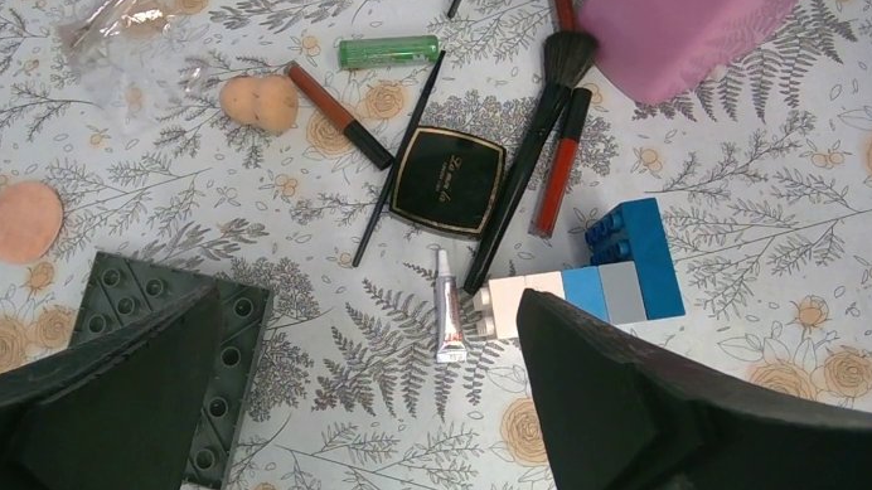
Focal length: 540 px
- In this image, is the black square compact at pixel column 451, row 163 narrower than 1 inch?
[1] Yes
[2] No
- 2
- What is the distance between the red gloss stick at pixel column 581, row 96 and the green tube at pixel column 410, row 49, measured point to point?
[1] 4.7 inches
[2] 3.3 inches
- 1
